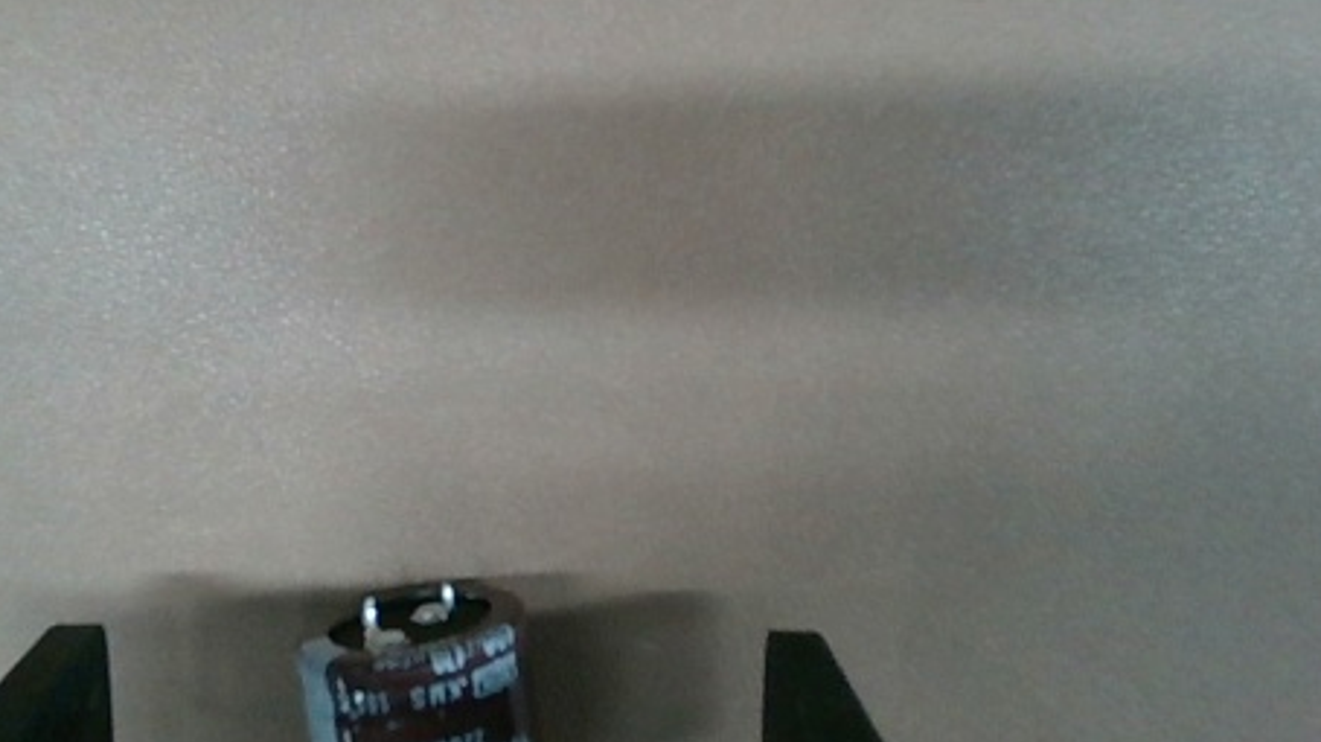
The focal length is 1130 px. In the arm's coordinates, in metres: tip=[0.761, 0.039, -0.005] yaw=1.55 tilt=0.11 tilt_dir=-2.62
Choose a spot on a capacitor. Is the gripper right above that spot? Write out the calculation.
Capacitor: pixel (417, 702)
Spot straight below the gripper: (436, 691)
Error right in the picture ≈ 0.002 m
Error up in the picture ≈ 0.010 m
Picture right, in the arm's axes = (cos(yaw), sin(yaw)) = (cos(1.55), sin(1.55)) = (0.021, 1.000)
Picture up, in the arm's axes = (-sin(yaw), cos(yaw)) = (-1.000, 0.021)
Move = error right × picture right + error up × picture up = 0.002 × (0.021, 1.000) + 0.010 × (-1.000, 0.021) = (-0.010, 0.002) m
New position = tip + move = (0.761, 0.039) + (-0.010, 0.002) = (0.751, 0.041) m
Length of the move = √((-0.010)² + 0.002²) = 0.010 m
Lined up (within 0.02 m)? 0.010 < 0.02, so yes
